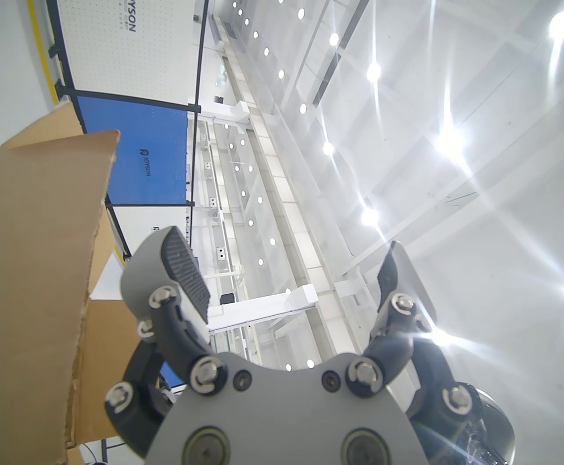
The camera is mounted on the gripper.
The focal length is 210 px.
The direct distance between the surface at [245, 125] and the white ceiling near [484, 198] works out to 804cm.
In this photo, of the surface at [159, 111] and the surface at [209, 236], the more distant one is the surface at [209, 236].
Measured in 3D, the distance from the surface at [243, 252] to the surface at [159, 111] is 678cm.
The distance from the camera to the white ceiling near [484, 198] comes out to 326cm.
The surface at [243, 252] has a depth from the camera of 840cm.
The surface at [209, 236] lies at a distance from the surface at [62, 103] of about 800cm.
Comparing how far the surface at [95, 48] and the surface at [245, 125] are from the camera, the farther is the surface at [245, 125].
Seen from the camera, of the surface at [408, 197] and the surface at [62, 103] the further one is the surface at [408, 197].
